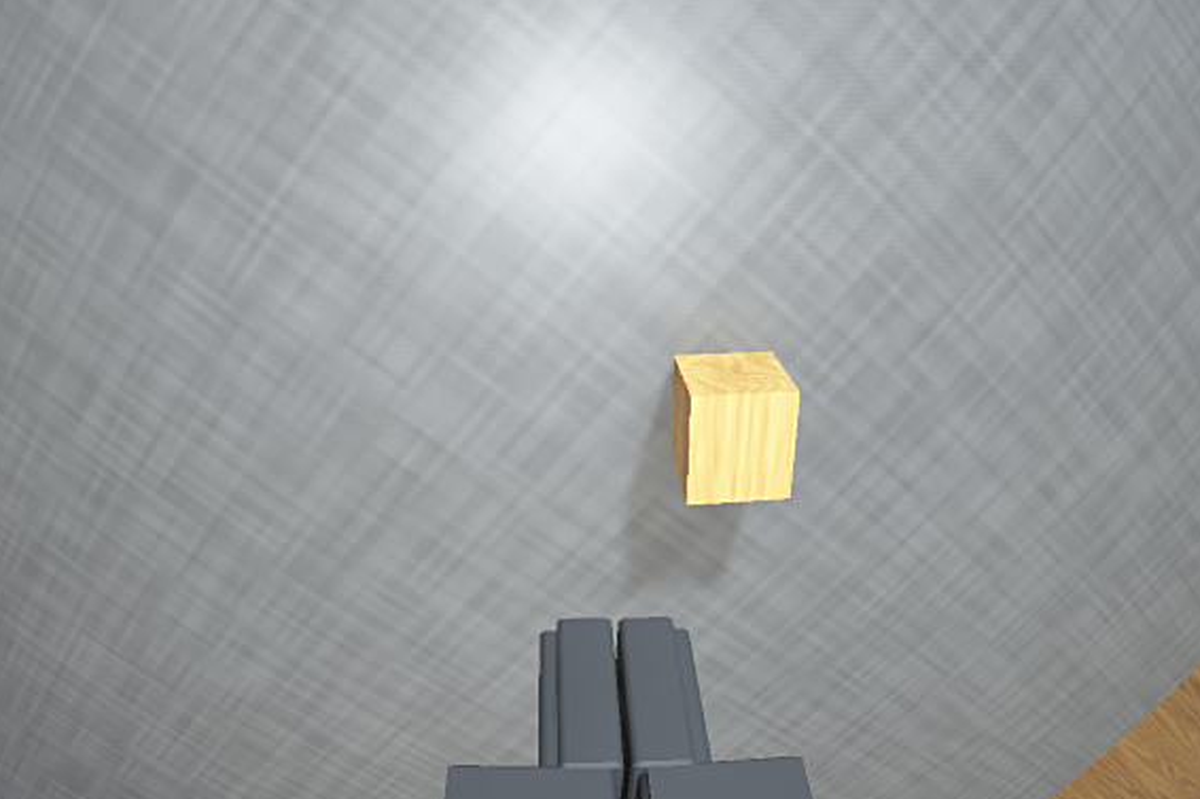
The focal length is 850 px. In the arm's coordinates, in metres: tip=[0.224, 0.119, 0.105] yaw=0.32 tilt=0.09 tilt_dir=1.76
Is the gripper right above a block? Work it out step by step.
Block: at (734, 427)
Spot straight below the gripper: (573, 346)
Error right in the image ≈ 0.044 m
Error up in the image ≈ -0.013 m
Image right, in the arm's axes = (cos(yaw), sin(yaw)) = (cos(0.32), sin(0.32)) = (0.949, 0.315)
Image up, in the arm's axes = (-sin(yaw), cos(yaw)) = (-0.315, 0.949)
Move = error right × image right + error up × image up = 0.044 × (0.949, 0.315) + (-0.013) × (-0.315, 0.949) = (0.046, 0.002) m
Goal = tip + move = (0.224, 0.119) + (0.046, 0.002) = (0.270, 0.121) m
Length of the move = √(0.046² + 0.002²) = 0.046 m
Lined up (within 0.02 m)? 0.046 ≥ 0.02, so no
